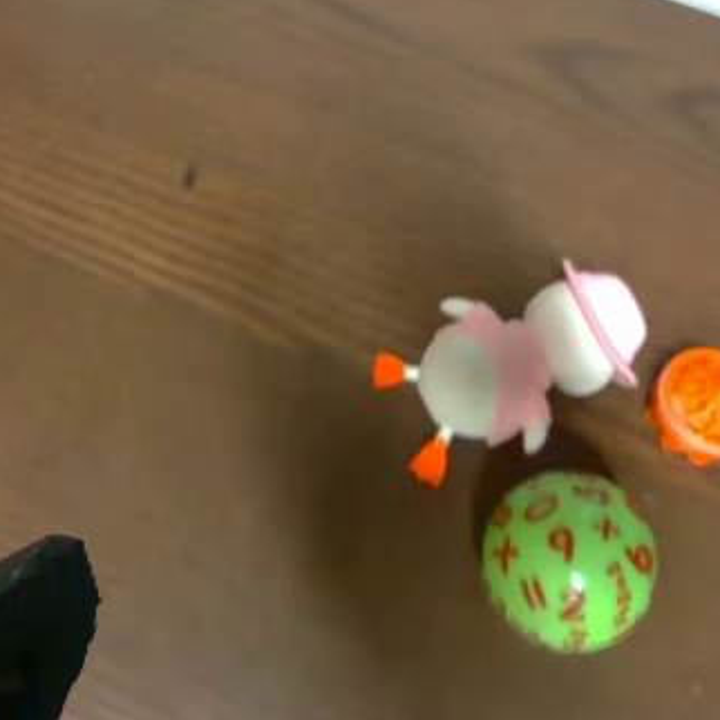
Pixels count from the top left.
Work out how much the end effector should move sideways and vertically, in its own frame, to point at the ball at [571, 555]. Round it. Right 5 centimeters, down 11 centimeters.
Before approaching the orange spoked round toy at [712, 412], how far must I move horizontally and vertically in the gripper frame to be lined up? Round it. Right 13 centimeters, down 11 centimeters.
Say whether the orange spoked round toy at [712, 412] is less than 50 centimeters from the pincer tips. Yes.
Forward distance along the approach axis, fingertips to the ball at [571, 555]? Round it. About 12 centimeters.
